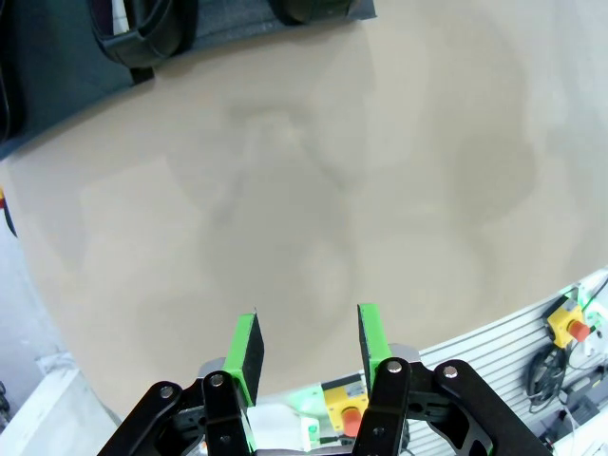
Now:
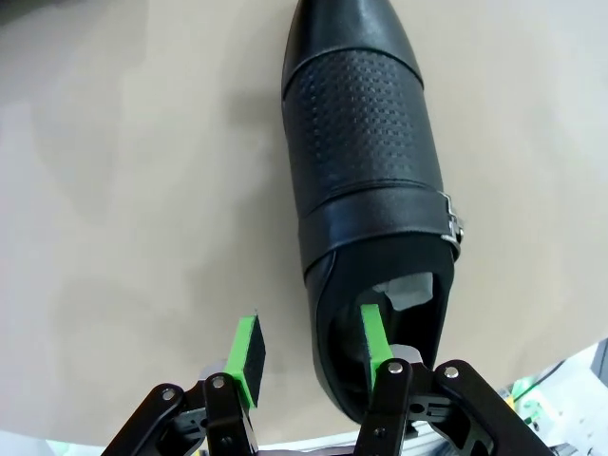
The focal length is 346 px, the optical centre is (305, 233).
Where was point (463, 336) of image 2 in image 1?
[551, 243]
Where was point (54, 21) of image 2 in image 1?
[295, 57]
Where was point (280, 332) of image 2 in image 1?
[461, 249]
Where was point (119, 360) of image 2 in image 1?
[358, 292]
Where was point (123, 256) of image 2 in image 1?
[370, 213]
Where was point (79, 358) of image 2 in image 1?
[324, 300]
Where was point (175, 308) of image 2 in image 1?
[403, 243]
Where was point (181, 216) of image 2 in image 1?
[408, 183]
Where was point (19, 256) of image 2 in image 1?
[279, 229]
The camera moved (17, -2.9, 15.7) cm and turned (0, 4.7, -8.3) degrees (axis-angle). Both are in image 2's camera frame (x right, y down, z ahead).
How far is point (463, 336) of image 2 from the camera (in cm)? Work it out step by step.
In image 1: (551, 243)
Lens distortion: too large to triangulate
Estimated depth: about 27.3 cm
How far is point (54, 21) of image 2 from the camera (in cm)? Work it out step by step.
In image 1: (295, 57)
Lens distortion: too large to triangulate
Estimated depth: about 16.5 cm
